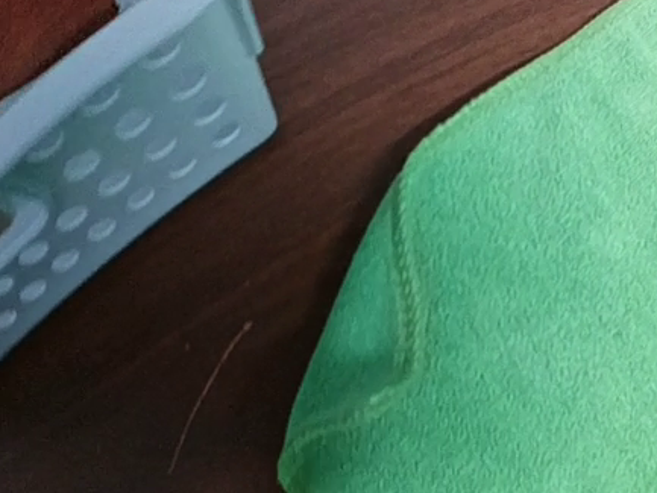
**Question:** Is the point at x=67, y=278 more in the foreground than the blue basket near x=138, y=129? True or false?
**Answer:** false

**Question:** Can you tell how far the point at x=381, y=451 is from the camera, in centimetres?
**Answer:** 13.6

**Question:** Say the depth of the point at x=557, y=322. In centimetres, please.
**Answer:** 13.7

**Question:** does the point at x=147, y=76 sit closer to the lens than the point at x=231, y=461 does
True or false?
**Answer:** true

